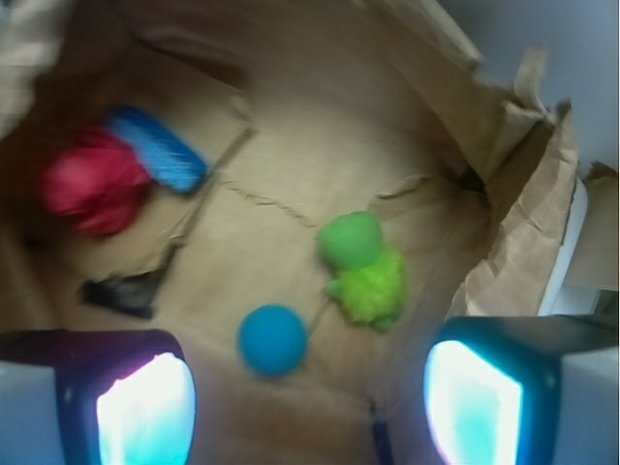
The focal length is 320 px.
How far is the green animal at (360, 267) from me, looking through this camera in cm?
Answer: 17
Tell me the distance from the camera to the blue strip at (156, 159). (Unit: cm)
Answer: 19
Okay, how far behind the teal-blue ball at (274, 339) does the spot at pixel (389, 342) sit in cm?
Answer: 3
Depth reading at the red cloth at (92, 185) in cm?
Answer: 16
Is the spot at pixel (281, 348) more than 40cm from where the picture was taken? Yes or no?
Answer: No.
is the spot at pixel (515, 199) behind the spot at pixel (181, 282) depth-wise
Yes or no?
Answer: No.
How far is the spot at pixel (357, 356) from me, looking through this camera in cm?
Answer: 20
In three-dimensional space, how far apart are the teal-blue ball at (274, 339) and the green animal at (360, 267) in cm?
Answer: 6
